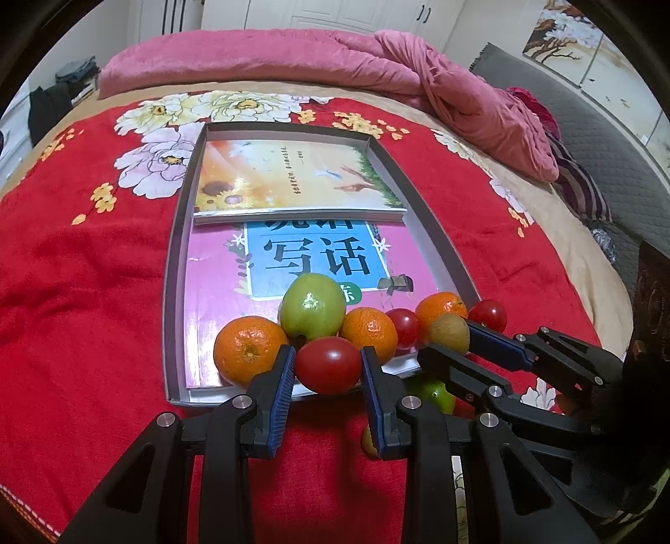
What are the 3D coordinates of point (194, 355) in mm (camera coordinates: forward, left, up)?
(140, 83, -43)

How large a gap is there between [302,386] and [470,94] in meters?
0.699

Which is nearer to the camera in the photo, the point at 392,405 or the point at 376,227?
the point at 392,405

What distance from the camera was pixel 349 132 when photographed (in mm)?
304

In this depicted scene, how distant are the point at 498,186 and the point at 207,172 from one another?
1.552 ft

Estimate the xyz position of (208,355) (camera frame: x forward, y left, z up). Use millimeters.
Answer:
(143, 74, -42)

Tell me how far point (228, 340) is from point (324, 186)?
18.3cm

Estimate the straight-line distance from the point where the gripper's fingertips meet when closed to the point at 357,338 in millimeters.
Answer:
20

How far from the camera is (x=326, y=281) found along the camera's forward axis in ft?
0.495

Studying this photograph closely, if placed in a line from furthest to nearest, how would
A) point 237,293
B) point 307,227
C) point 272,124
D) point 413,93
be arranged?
point 413,93 → point 272,124 → point 307,227 → point 237,293

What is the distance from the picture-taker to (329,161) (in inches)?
10.95

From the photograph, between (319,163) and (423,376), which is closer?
(423,376)

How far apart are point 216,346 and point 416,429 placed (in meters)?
0.101

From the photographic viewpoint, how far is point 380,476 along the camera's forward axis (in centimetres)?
13.1

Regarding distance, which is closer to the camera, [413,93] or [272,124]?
[272,124]

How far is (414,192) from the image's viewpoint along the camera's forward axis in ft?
0.834

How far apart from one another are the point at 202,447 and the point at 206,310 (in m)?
0.110

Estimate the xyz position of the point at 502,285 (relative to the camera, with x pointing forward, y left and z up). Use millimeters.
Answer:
(259, -205, 2)

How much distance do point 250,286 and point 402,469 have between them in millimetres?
166

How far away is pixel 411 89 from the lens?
57.6 centimetres

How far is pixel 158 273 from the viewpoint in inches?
6.34

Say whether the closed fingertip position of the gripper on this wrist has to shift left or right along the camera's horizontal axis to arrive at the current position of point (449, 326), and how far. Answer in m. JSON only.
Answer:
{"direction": "right", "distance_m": 0.065}

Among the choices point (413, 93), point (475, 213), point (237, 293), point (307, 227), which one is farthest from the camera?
point (413, 93)

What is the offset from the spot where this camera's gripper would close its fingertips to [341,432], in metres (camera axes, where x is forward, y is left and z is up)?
(0.012, -0.007, -0.056)

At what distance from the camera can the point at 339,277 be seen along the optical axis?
0.199 meters

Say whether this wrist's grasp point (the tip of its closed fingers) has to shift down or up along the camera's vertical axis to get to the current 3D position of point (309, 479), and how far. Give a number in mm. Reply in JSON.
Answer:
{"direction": "down", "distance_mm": 79}

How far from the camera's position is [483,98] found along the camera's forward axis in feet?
1.389
